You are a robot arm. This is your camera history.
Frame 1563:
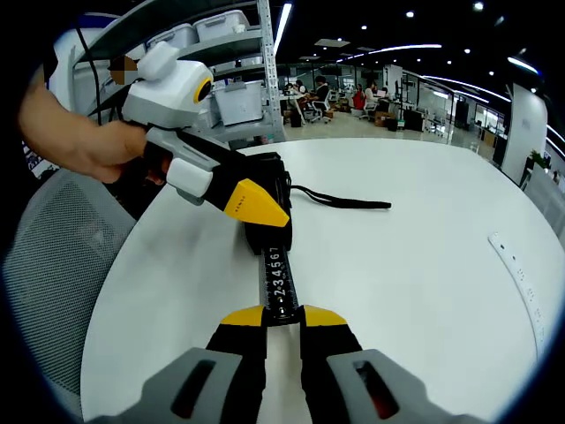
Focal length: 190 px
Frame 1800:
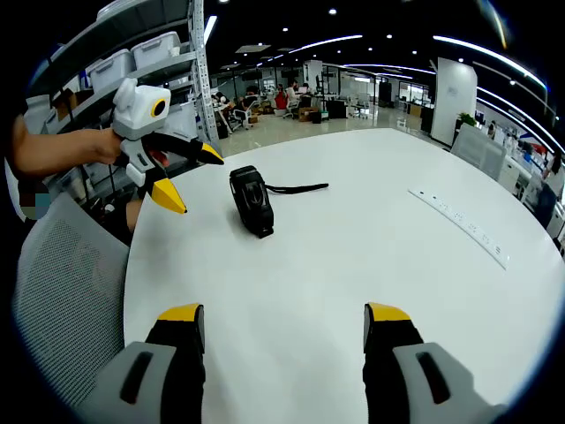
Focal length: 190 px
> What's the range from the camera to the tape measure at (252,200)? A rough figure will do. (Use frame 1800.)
25 centimeters
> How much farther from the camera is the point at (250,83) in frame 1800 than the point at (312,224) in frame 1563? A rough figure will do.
450 centimeters
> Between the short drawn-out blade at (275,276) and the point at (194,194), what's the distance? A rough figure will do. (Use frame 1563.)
9 centimeters
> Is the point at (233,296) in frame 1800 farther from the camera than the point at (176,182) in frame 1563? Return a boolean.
true
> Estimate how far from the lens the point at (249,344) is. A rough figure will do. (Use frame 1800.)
16 centimeters
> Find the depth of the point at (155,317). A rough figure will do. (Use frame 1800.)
17 centimeters
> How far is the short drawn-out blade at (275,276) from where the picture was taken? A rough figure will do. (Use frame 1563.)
13 centimeters
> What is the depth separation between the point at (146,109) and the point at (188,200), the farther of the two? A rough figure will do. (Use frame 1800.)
22 centimeters
